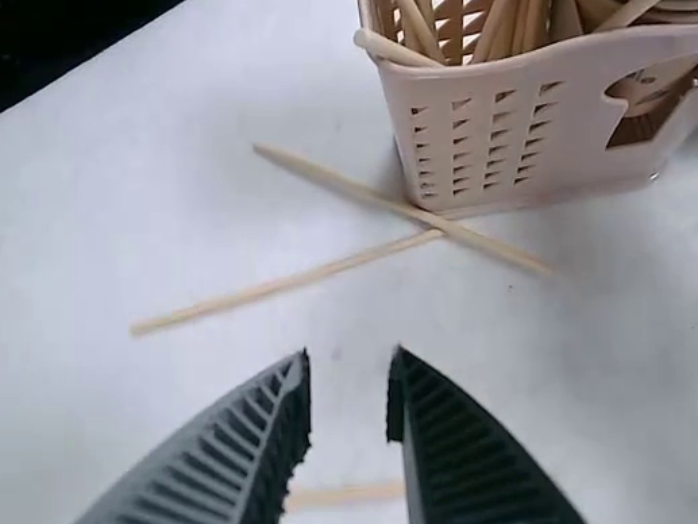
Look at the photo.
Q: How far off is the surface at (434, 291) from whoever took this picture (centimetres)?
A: ~33.9 centimetres
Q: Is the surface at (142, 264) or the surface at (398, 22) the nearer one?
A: The surface at (398, 22)
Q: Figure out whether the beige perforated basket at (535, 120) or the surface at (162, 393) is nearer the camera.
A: The beige perforated basket at (535, 120)
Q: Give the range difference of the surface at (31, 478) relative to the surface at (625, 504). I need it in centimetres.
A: ~5.0 centimetres
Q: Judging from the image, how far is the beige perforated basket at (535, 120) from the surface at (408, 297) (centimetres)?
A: ~13.2 centimetres
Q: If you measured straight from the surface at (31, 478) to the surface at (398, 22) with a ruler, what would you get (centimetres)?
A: ~31.5 centimetres
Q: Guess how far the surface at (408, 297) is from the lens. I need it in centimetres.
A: ~34.0 centimetres
